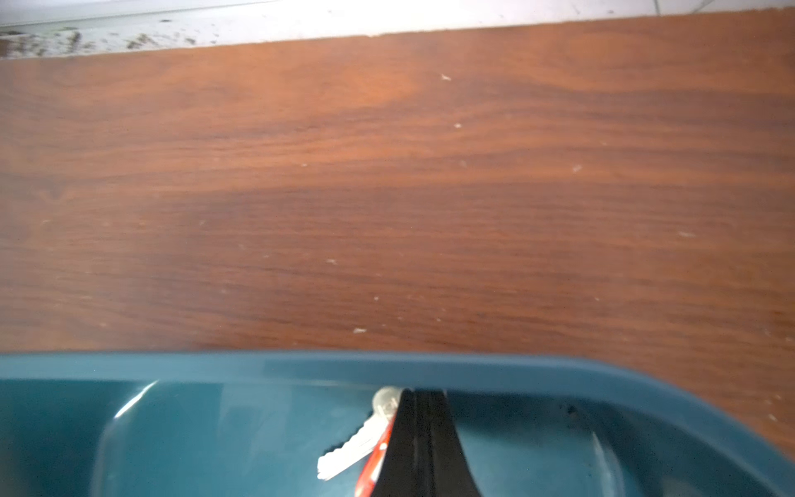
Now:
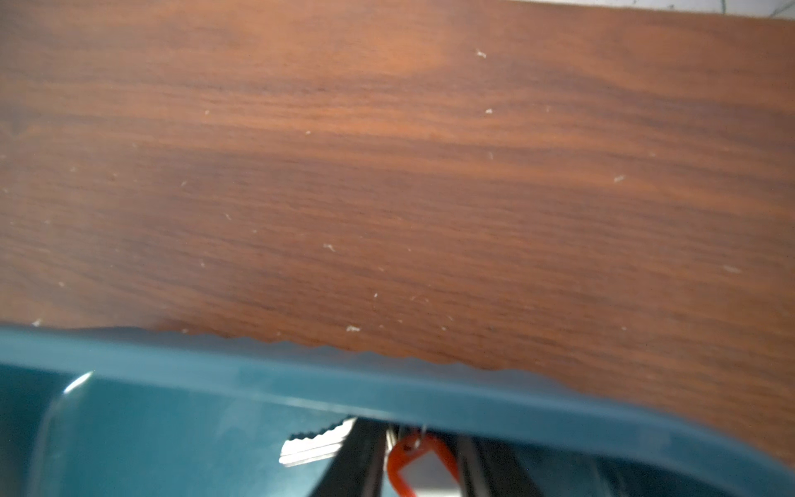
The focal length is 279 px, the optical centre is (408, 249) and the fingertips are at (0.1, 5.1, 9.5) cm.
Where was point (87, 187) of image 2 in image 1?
[119, 237]
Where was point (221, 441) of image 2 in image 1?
[257, 453]
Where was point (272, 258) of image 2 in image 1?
[283, 277]
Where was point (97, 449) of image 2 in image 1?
[146, 464]
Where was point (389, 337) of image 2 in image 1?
[392, 333]
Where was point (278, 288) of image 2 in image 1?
[290, 303]
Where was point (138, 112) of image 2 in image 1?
[157, 167]
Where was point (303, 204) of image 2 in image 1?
[306, 227]
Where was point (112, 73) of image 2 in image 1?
[132, 136]
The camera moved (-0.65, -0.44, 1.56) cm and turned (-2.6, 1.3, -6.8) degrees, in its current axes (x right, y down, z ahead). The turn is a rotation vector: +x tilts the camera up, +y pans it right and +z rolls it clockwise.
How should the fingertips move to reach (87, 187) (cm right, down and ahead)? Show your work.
Same point in image 1: (119, 237)
Lens distortion: small
With the camera's turn undone = (119, 237) rotated by (2.6, -1.3, 6.8) degrees = (108, 188)
Shift in x = 108 - 87 = 21 px
Pixels from centre = 108 - 408 = -300 px
Depth = (focal length * move right - pixels from centre * move ahead) / shift = (279 * (-0.65) - (-300) * 1.56) / 21 = (-181.35 - (-468)) / 21 = 286.65 / 21 = 13.6 cm
Right of the camera ~ -15.7 cm
Down from the camera ~ -2.8 cm
From the fingertips = (right, down, depth) - fingertips = (-15.7, -2.8, 13.6) - (0.1, 5.1, 9.5) = (-15.8, -7.9, 4.1) cm
Would the fingertips close on that exact spot? no
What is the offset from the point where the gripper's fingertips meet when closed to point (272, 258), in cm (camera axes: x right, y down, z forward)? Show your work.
Same point in image 1: (283, 277)
Lens distortion: small
With the camera's turn undone = (283, 277) rotated by (2.6, -1.3, 6.8) degrees = (274, 249)
Shift in y = 249 - 258 = -9 px, too small to triangulate
Estimated depth ~ 12.3 cm
Right of the camera = (x - centre x) * depth / focal length = (272 - 408) * 12.3 / 279 = -6.0 cm
Down from the camera = (y - centre y) * depth / focal length = (258 - 249) * 12.3 / 279 = 0.4 cm
From the fingertips = (right, down, depth) - fingertips = (-6.0, 0.4, 12.3) - (0.1, 5.1, 9.5) = (-6.1, -4.7, 2.8) cm
Would the fingertips close on that exact spot? no
